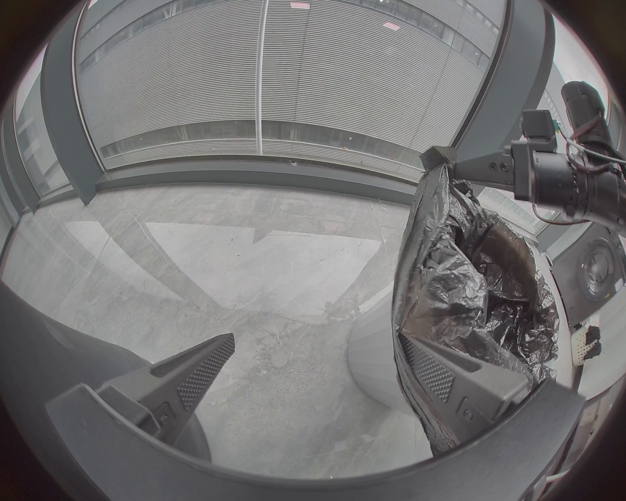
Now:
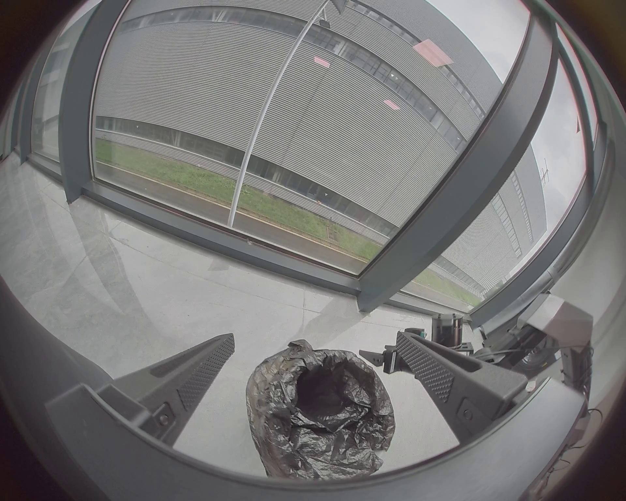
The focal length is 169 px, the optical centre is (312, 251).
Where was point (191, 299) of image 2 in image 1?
[238, 236]
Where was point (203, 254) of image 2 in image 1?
[241, 190]
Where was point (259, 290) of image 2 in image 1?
[320, 211]
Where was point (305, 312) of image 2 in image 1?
[382, 229]
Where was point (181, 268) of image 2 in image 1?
[219, 208]
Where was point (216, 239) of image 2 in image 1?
[253, 168]
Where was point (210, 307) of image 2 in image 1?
[264, 240]
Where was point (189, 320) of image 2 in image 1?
[240, 261]
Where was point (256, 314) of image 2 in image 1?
[324, 237]
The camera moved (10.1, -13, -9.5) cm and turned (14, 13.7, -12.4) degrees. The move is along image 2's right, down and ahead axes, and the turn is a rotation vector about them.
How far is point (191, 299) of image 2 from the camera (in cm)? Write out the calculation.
In image 1: (238, 236)
Lens distortion: too large to triangulate
Depth by eye ≈ 40.7 cm
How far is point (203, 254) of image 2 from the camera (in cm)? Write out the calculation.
In image 1: (241, 190)
Lens distortion: too large to triangulate
Depth by eye ≈ 51.6 cm
